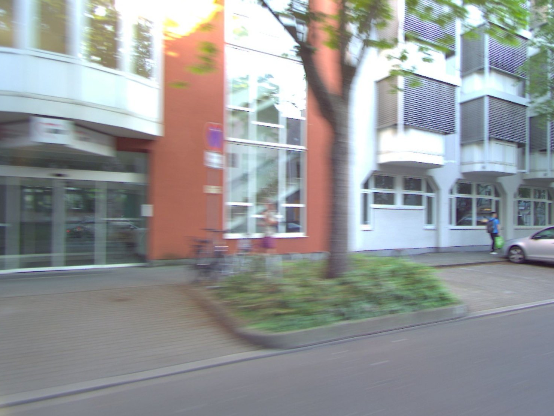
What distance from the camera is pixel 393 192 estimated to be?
14191 mm

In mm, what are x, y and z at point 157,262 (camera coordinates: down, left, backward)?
(1429, 3231, -10384)

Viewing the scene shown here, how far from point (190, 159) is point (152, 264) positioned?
2.99 m

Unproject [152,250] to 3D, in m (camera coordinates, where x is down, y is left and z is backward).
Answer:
(1.11, 3.35, -10.33)

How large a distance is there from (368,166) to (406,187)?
2291mm

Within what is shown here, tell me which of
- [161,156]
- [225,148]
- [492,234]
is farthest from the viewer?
[492,234]

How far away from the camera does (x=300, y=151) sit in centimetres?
1258

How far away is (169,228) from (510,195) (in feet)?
51.8

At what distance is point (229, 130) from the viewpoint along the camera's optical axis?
13.2m

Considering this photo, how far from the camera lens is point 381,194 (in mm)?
14909

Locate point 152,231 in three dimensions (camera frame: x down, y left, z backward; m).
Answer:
(0.61, 3.34, -10.36)

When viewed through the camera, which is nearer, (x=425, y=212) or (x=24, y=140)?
(x=24, y=140)

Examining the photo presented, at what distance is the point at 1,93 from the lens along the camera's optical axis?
7.89m

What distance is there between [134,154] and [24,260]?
399 cm

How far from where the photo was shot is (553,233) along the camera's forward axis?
11454 millimetres

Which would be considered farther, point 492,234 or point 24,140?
point 492,234

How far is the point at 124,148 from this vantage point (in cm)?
1051

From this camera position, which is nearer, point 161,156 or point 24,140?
point 24,140

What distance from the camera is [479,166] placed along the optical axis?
1471 cm

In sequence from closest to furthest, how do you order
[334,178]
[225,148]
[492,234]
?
[334,178] < [225,148] < [492,234]

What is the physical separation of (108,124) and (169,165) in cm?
187

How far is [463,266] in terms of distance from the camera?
11.0 meters

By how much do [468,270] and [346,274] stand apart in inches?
258
